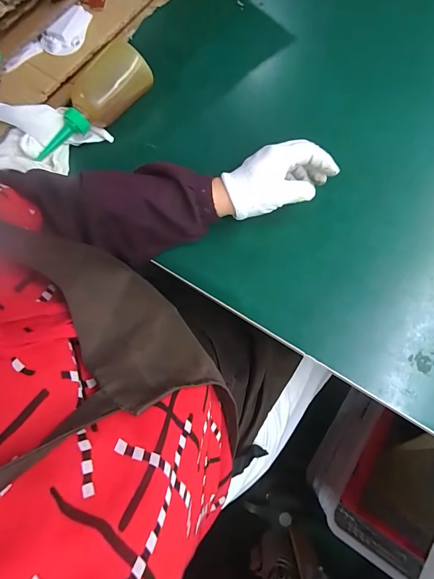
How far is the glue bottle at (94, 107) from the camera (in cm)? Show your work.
Endpoints: (36, 157), (143, 59)
Real size ≈ 18.6 cm
Size in pixels = sqrt((143 - 36)^2 + (157 - 59)^2) = 145 px
Focal length ≈ 350 px
Depth = focal length * real size / size in pixels = 350 * 18.6 / 145 = 44.9 cm
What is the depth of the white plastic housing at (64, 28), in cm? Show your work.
Endpoints: (47, 53), (91, 13)
Real size ≈ 7.9 cm
Size in pixels = sqrt((91 - 47)^2 + (53 - 13)^2) = 59 px
Depth = focal length * real size / size in pixels = 350 * 7.9 / 59 = 46.9 cm
